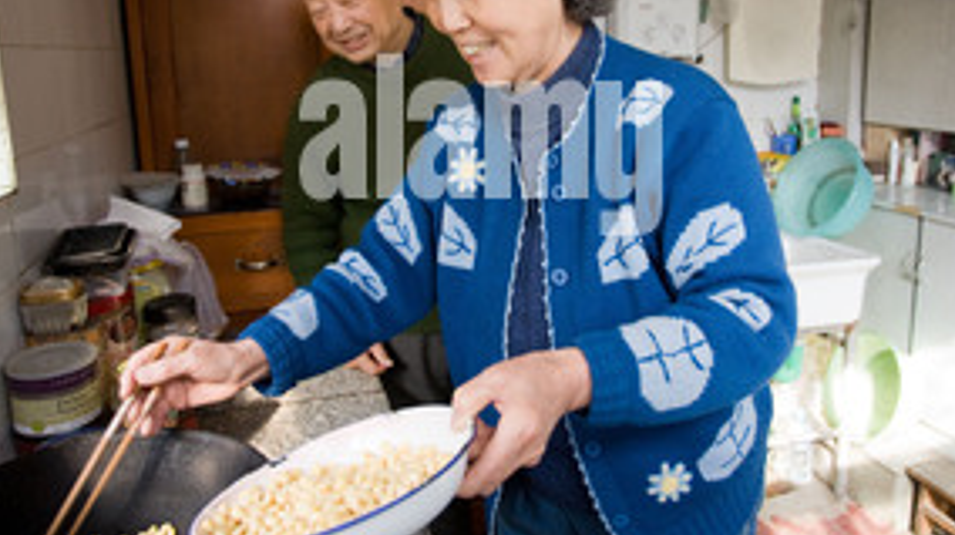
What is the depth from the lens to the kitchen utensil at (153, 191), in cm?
212.9
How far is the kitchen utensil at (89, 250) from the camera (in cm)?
135.8
